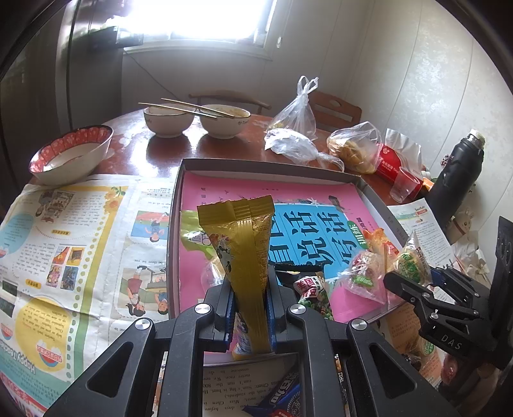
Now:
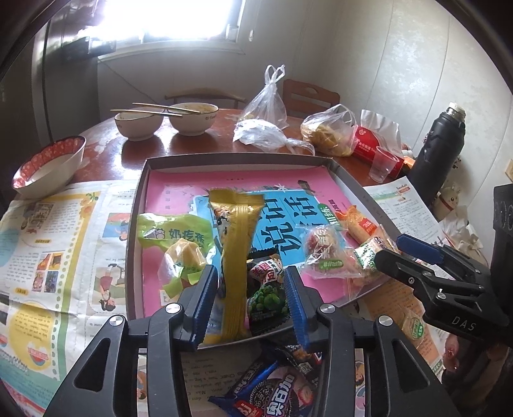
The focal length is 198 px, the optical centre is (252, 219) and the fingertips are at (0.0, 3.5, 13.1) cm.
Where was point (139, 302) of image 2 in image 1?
[177, 310]
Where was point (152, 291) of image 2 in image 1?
[190, 299]
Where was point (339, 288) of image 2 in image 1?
[363, 306]
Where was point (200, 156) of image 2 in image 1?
[237, 162]
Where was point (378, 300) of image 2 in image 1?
[397, 318]
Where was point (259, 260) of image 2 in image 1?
[304, 274]
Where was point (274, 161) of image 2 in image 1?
[307, 175]
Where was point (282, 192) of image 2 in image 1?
[315, 207]
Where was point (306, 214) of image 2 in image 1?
[337, 230]
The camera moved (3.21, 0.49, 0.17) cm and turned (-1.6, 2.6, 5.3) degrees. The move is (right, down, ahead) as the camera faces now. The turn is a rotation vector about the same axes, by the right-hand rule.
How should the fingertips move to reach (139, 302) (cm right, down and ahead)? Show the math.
Same point in image 1: (177, 310)
Lens distortion: too large to triangulate
Estimated depth ~ 12.4 cm
Right of the camera ~ -8.6 cm
Down from the camera ~ 6.3 cm
From the fingertips = (right, down, depth) - fingertips = (-8.6, 6.3, 12.4) - (0.0, 3.5, 13.1) = (-8.6, 2.8, -0.7) cm
Is that point where the fingertips would close? no
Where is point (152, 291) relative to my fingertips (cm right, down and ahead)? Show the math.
Same point in image 1: (190, 299)
Lens distortion: too large to triangulate
Estimated depth ~ 14.1 cm
Right of the camera ~ -8.2 cm
Down from the camera ~ 6.0 cm
From the fingertips = (right, down, depth) - fingertips = (-8.2, 6.0, 14.1) - (0.0, 3.5, 13.1) = (-8.2, 2.5, 1.0) cm
Is that point where the fingertips would close? no
